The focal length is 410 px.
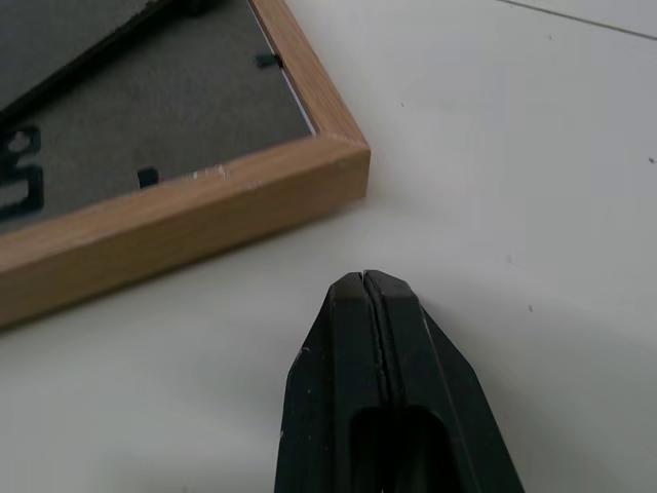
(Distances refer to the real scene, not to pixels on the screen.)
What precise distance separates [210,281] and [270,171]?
0.103 feet

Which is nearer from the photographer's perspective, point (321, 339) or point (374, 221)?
point (321, 339)

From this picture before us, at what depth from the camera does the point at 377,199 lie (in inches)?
4.44

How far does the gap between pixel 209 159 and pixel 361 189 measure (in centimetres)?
4.0

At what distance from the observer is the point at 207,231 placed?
0.102m

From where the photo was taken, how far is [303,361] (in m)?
0.068

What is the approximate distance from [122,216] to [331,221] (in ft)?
0.170

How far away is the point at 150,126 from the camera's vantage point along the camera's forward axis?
114 mm

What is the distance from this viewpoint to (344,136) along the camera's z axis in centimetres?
10.5

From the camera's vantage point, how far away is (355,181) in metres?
0.105

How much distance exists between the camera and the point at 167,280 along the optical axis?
0.105 m

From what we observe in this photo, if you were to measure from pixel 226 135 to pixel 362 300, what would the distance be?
6.3 centimetres

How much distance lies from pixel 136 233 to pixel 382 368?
66mm

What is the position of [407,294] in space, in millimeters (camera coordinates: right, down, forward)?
(16, 9, 76)

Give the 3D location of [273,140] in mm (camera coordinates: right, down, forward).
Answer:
(-13, -28, 107)

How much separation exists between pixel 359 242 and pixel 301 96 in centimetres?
4.2

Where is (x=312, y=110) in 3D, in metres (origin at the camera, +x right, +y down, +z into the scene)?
(-0.003, -0.035, 0.104)

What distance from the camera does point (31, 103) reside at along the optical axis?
12.2 cm

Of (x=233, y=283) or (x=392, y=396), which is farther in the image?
(x=233, y=283)

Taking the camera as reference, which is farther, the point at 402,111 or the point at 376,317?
the point at 402,111

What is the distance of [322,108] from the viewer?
10.3 cm
